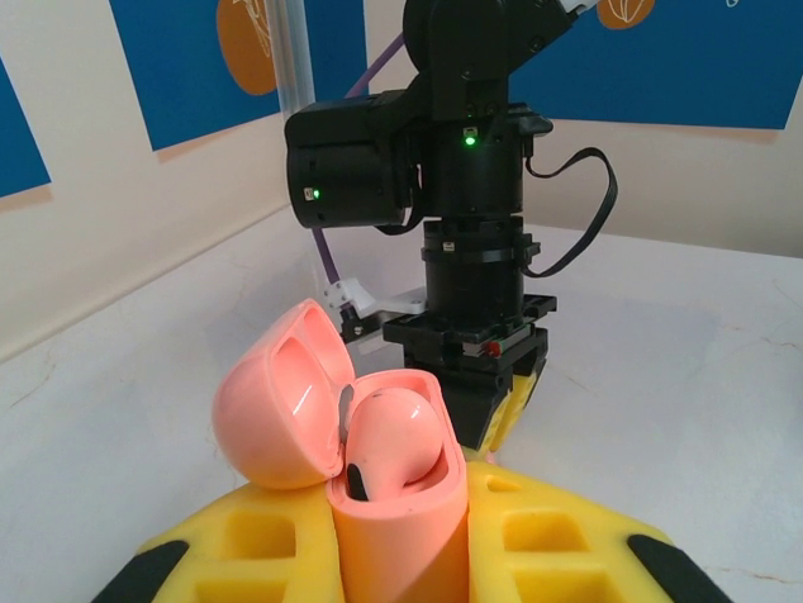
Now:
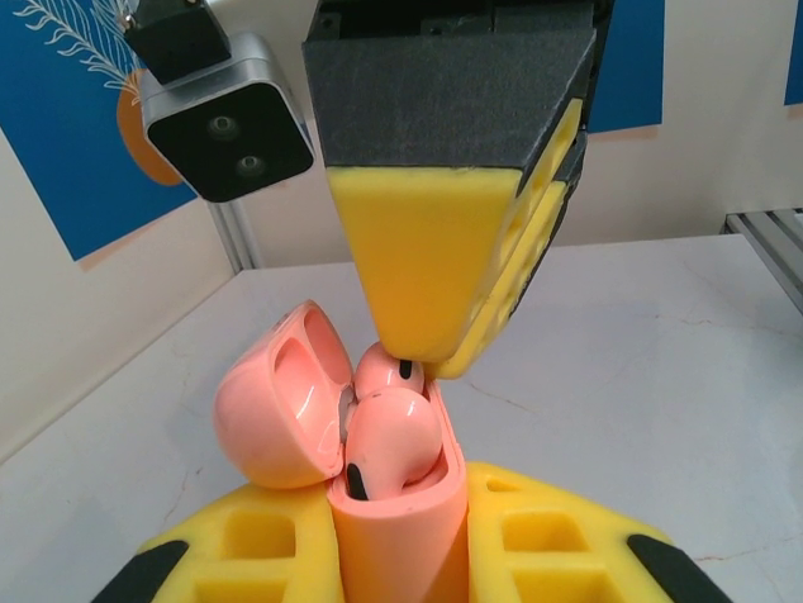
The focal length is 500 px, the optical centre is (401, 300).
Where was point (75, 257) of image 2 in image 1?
[154, 148]
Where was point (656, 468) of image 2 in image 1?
[721, 477]
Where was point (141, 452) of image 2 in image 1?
[193, 349]
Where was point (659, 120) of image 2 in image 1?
[782, 126]
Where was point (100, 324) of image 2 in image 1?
[166, 220]
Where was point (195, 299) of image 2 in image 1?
[256, 216]
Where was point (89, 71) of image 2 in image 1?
out of view
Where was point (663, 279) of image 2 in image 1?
[747, 293]
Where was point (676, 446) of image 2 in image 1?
[745, 461]
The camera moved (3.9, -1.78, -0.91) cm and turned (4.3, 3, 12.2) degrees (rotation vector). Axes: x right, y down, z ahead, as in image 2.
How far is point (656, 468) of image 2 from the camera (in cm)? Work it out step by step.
In image 1: (721, 477)
Lens distortion: small
With the camera's turn undone = (721, 477) rotated by (-4.3, -3, -12.2) degrees = (726, 444)
Parallax in x = 726 - 656 = 70 px
Pixels from centre = 726 - 401 = 325 px
Depth = (focal length * move right - pixels from centre * move ahead) / parallax = (500 * 3.9 - 325 * (-0.91)) / 70 = (1950 - (-295.75)) / 70 = 2245.75 / 70 = 32.1 cm
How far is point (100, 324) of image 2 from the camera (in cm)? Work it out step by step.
In image 1: (166, 220)
Lens distortion: small
With the camera's turn undone = (166, 220) rotated by (-4.3, -3, -12.2) degrees = (127, 311)
Parallax in x = 127 - 100 = 27 px
Pixels from centre = 127 - 401 = -274 px
Depth = (focal length * move right - pixels from centre * move ahead) / parallax = (500 * 3.9 - (-274) * (-0.91)) / 27 = (1950 - 249.34) / 27 = 1700.66 / 27 = 63.0 cm
